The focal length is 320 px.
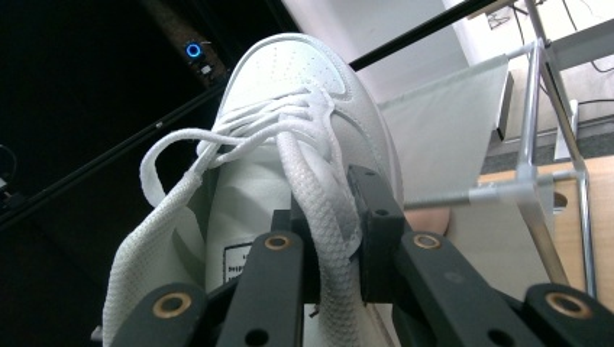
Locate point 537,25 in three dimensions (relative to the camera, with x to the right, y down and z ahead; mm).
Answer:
(997, -635, 1342)

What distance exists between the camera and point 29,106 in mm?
1045

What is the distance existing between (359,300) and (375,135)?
0.311 feet

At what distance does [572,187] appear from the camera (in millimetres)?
397

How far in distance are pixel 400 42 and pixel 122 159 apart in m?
1.10

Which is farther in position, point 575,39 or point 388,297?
point 575,39

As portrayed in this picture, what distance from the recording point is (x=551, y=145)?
143.4 cm

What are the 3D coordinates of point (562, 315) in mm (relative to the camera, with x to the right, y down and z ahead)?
(43, 24, 53)

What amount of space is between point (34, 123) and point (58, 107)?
3.56 inches

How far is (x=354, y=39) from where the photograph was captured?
1693 mm

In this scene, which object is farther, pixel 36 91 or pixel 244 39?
pixel 244 39

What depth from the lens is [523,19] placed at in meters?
1.82

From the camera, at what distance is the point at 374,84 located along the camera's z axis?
1852mm

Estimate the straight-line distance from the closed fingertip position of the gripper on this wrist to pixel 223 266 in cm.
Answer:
5.2

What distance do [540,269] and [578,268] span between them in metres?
0.03

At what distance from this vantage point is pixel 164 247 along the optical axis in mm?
97

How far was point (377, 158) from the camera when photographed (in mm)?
150

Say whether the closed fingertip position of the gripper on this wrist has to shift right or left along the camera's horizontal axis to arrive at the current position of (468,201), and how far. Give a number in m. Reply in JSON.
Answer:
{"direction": "right", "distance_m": 0.097}

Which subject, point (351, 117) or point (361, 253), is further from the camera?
point (351, 117)

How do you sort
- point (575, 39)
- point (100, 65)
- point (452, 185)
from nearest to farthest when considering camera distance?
point (452, 185) → point (100, 65) → point (575, 39)

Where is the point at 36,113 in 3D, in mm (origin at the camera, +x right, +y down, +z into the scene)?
(-907, -200, 1053)

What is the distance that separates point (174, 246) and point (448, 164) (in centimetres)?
22.5

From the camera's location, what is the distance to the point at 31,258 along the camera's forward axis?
102.9 centimetres

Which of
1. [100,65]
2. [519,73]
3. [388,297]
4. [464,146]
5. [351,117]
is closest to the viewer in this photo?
[388,297]

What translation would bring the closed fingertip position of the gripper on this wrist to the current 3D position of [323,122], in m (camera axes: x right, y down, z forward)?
(-0.002, -0.026, 0.011)

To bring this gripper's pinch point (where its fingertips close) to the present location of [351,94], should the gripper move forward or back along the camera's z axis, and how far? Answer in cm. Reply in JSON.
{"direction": "forward", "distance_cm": 4.8}

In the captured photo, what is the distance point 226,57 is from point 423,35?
3.023 ft
